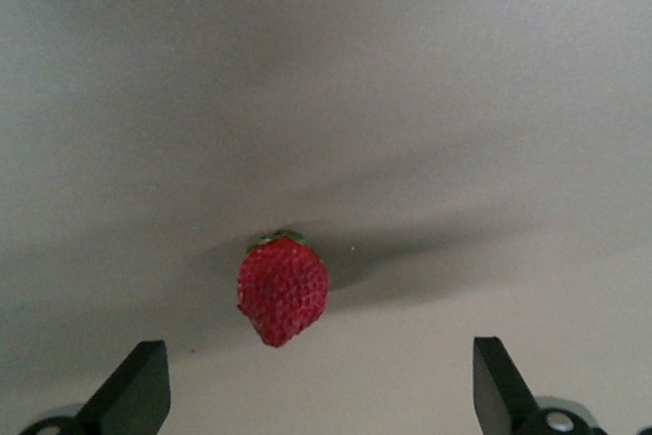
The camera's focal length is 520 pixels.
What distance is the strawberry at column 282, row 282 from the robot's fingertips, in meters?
0.024
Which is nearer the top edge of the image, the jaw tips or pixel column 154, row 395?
the jaw tips
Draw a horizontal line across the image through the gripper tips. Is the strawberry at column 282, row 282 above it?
yes
